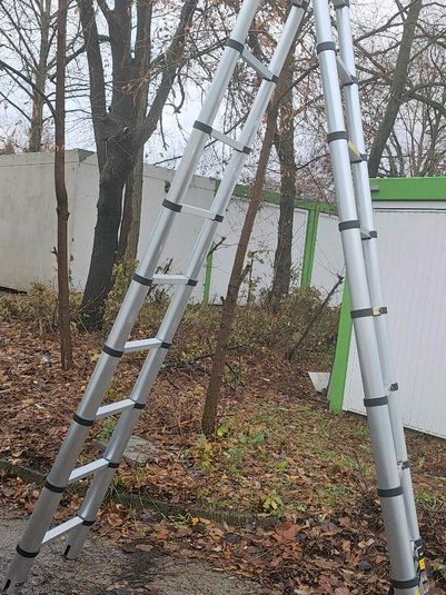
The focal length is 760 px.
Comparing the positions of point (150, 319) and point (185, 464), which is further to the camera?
point (150, 319)

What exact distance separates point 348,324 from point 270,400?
136 cm

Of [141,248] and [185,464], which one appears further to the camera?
[141,248]

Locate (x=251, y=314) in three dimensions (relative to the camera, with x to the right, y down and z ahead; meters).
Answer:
(0.49, 0.29, 12.85)

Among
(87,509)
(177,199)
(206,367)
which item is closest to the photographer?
(177,199)

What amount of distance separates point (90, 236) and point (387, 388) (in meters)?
12.5

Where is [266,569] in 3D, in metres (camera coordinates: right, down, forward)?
(0.26, 1.60, 4.42)

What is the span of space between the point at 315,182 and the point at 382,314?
47.2ft

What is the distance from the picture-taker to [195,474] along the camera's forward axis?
5895 mm

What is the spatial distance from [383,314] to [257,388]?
7.00 m

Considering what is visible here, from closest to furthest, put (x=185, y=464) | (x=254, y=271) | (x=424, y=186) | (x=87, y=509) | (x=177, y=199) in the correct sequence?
(x=177, y=199) → (x=87, y=509) → (x=185, y=464) → (x=424, y=186) → (x=254, y=271)

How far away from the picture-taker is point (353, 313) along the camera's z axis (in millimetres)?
2768

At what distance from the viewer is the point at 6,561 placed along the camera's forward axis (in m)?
4.23

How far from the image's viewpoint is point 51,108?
882 centimetres

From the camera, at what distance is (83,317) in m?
10.9

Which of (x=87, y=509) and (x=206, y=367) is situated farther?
(x=206, y=367)

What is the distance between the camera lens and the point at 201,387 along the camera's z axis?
9077 millimetres

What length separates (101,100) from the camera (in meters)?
11.3

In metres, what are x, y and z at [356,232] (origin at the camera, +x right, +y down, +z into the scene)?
(0.50, -0.24, 2.83)

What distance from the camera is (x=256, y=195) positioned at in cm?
695

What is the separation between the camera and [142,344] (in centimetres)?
374

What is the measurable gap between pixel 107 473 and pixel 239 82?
22.0 feet

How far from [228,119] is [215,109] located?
23.4ft
